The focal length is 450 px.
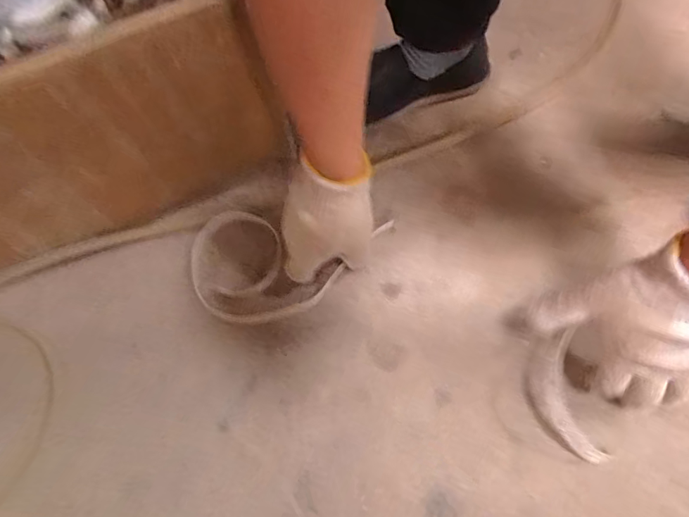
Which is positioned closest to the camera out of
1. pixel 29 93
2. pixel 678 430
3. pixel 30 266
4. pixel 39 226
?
pixel 29 93

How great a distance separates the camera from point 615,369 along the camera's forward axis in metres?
0.382

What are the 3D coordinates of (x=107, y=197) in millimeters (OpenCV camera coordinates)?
(-250, -64, 485)

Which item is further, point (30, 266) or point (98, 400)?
point (30, 266)

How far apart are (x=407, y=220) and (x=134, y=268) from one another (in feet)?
1.073

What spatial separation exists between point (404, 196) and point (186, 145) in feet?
0.824

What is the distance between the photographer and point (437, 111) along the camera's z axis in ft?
1.929

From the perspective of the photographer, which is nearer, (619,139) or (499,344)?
(499,344)

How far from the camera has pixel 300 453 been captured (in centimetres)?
45.3

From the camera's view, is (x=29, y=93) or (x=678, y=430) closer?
(x=29, y=93)

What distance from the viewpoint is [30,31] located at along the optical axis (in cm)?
49.1

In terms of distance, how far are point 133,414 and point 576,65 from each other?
2.286ft

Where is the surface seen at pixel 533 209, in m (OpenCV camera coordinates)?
(0.226, -0.059, 0.539)

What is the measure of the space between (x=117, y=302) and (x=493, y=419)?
429mm

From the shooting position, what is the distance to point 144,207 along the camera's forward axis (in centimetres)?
51.7

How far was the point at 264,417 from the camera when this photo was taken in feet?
1.529

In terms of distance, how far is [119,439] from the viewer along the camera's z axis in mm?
467

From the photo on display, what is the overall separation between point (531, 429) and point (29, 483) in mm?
491

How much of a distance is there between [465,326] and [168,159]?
14.26 inches

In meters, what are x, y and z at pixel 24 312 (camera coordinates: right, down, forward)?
(-0.361, 0.061, 0.521)

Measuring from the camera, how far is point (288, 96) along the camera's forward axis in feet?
1.147

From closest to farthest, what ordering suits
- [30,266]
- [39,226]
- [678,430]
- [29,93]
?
[29,93] → [678,430] → [39,226] → [30,266]

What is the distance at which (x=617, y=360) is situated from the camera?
1.237 feet
